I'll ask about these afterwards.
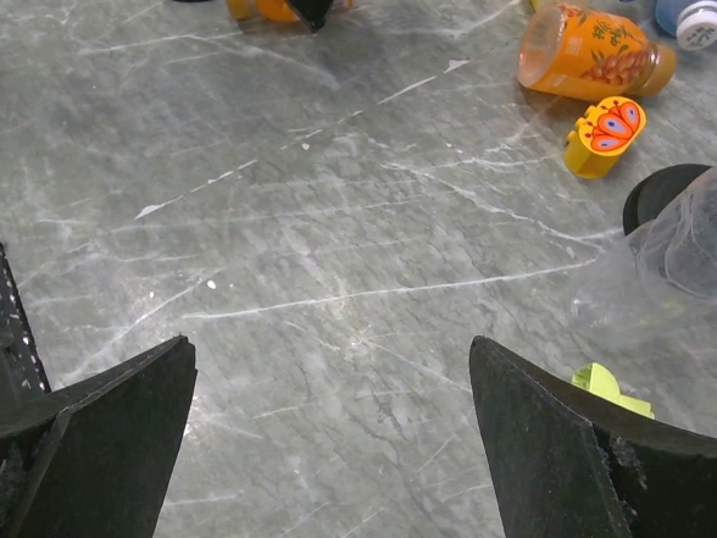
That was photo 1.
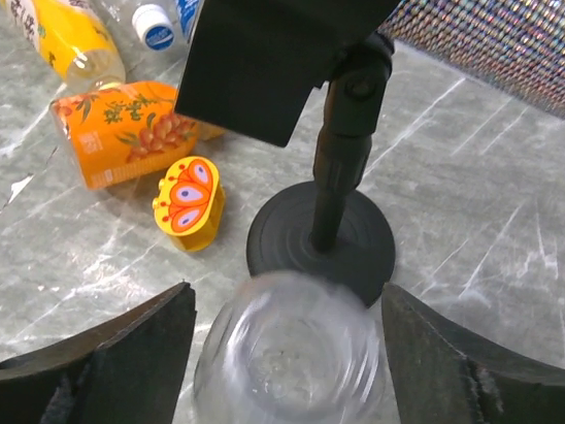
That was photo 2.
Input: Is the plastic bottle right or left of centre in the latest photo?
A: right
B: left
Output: B
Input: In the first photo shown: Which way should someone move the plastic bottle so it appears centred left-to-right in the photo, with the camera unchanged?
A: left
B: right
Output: A
